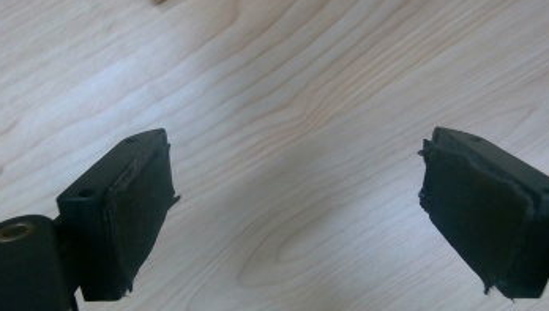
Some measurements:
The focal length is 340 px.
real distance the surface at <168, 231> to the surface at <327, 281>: 82 mm.
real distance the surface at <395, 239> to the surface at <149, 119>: 138 mm.
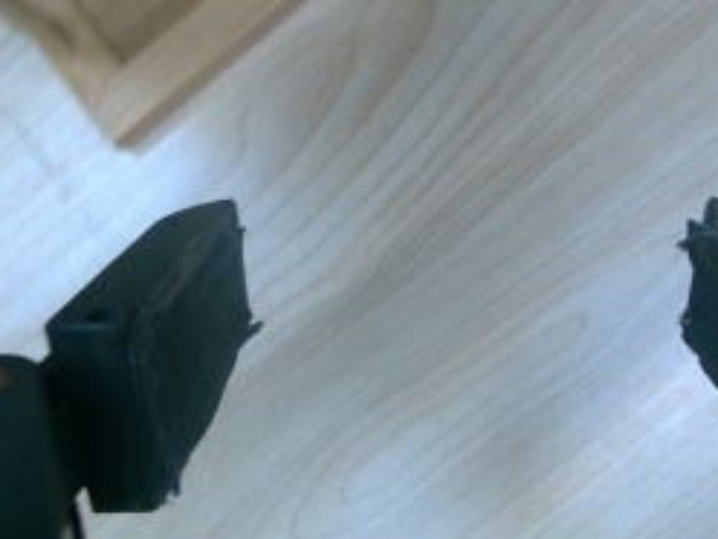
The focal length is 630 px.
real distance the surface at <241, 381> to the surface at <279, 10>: 134 mm.
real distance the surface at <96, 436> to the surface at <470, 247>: 158 mm.
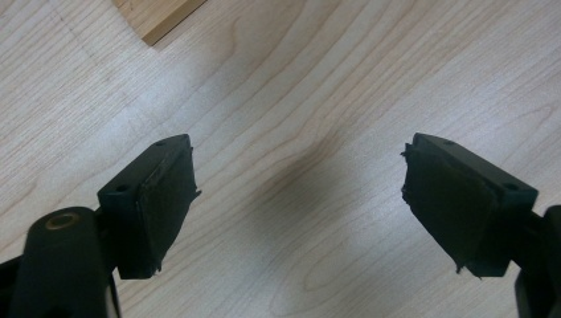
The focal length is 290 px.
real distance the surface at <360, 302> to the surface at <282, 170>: 78 mm.
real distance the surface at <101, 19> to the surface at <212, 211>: 116 mm.
